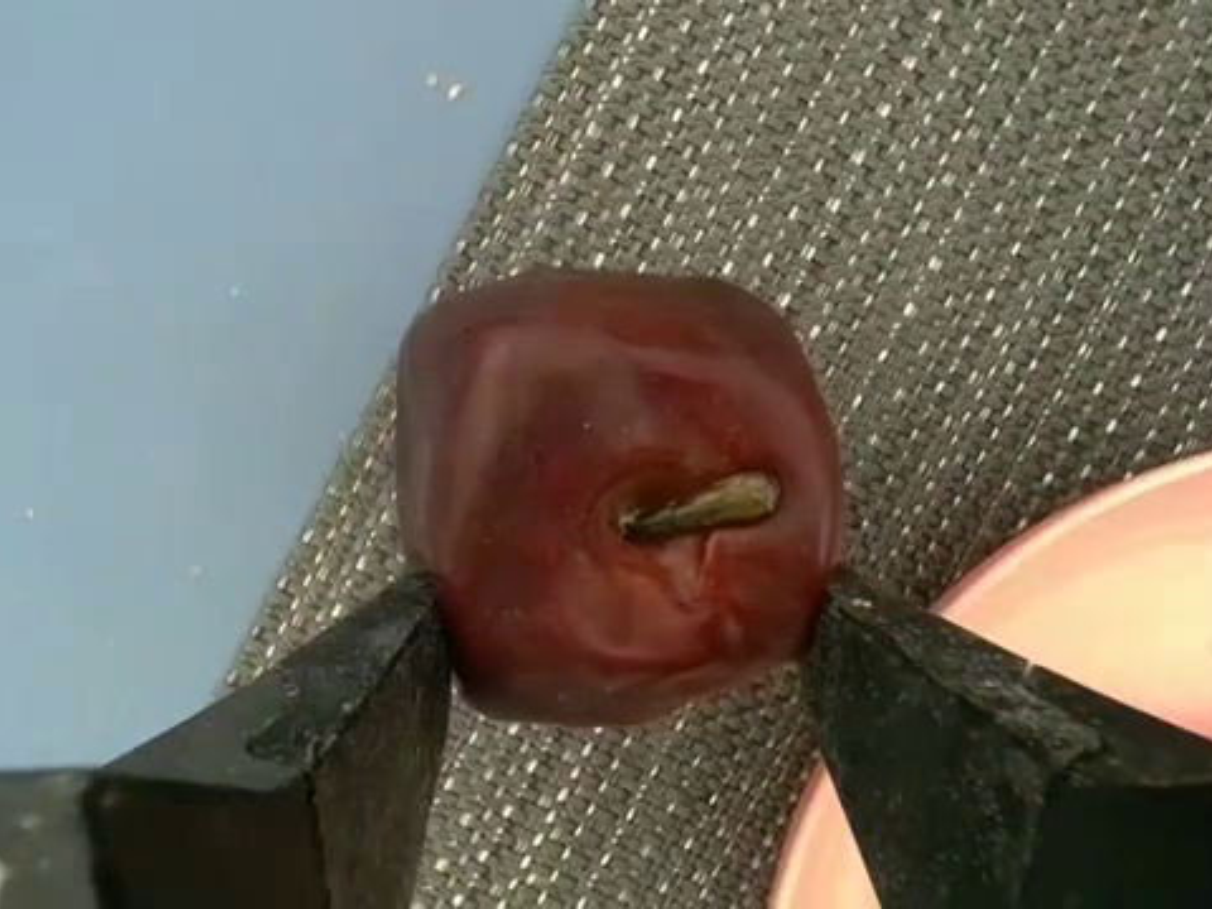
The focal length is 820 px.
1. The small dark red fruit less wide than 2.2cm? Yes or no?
no
